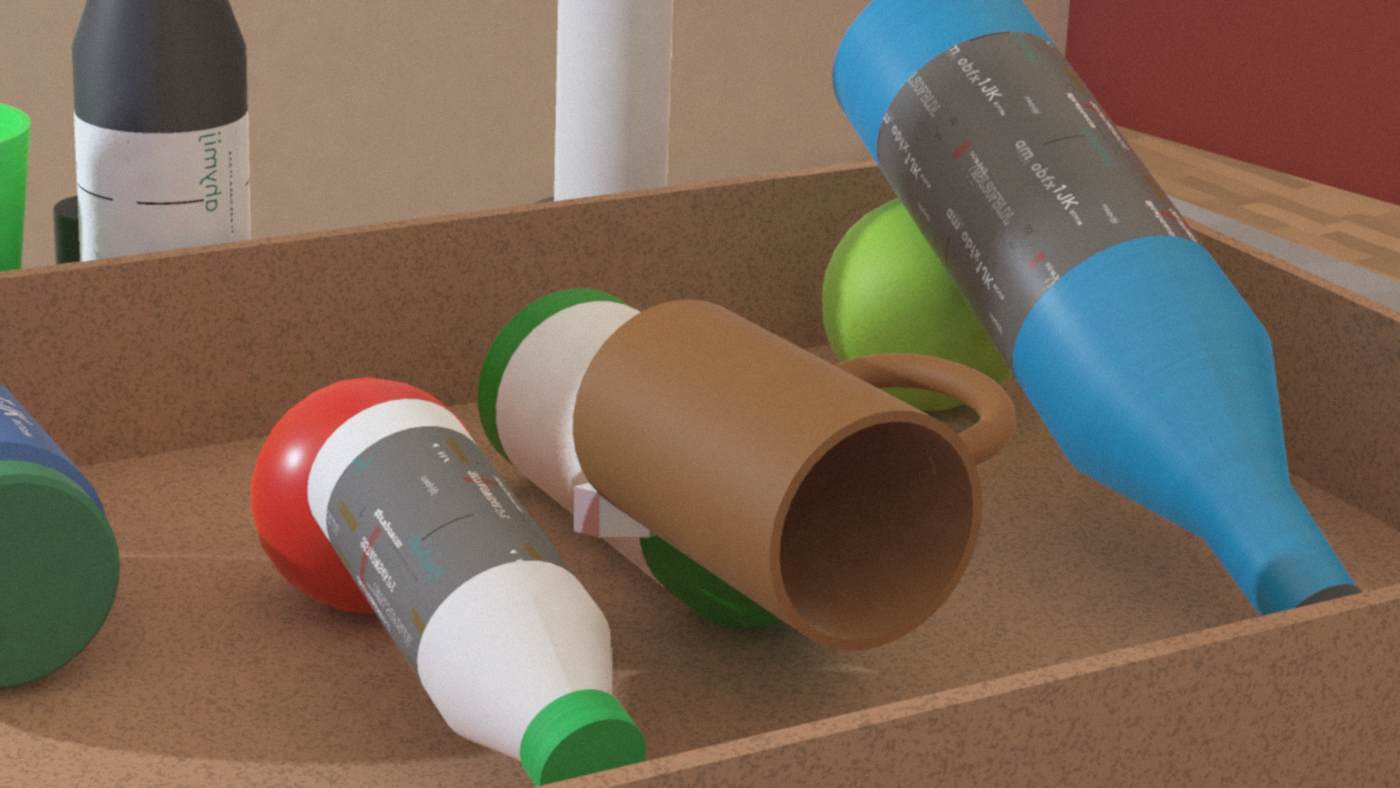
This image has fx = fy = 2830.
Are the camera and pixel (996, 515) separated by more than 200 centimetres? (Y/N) N
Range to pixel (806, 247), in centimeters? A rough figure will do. 110 centimetres
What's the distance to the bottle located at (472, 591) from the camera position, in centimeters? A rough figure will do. 75 centimetres
